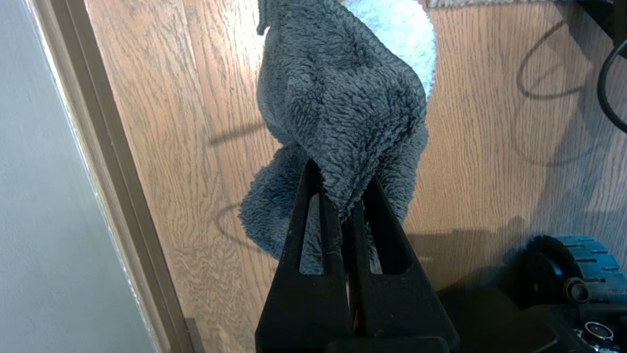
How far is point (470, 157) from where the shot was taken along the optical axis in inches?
20.20

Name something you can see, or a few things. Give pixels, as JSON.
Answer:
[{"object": "fuzzy grey cloth", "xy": [339, 89]}]

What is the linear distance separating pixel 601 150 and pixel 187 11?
58.2 centimetres

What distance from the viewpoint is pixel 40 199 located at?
0.374m

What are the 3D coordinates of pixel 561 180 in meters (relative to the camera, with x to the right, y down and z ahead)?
(0.360, 0.006, 0.525)

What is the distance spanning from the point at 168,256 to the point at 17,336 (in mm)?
245

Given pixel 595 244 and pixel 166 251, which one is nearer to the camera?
pixel 595 244

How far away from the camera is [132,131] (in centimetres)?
49.8

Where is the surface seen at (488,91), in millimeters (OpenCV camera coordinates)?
(230, -111, 477)

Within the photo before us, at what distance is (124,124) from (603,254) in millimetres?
650

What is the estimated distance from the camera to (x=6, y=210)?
1.105 feet

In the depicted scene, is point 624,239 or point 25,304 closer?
point 25,304

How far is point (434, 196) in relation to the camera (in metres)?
0.537

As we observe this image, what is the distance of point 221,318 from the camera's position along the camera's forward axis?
0.625 m

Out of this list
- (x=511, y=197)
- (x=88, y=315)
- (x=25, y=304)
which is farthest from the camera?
(x=511, y=197)

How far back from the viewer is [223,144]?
505mm

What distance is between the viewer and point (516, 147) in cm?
50.7

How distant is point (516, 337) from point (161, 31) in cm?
55.4
